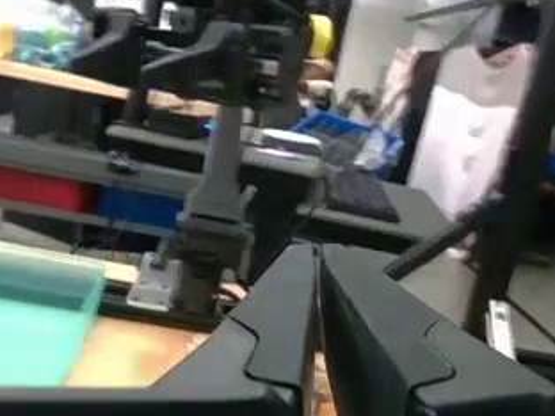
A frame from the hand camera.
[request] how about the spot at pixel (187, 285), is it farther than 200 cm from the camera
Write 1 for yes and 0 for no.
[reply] 0
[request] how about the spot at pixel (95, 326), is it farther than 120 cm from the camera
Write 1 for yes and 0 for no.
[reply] 0
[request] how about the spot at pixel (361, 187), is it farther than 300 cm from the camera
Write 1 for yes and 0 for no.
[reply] 0
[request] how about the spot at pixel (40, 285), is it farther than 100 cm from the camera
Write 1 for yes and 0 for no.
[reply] 0
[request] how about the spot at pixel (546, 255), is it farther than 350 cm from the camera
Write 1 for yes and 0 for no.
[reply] 1
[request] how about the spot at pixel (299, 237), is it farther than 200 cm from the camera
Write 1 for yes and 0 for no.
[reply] 0
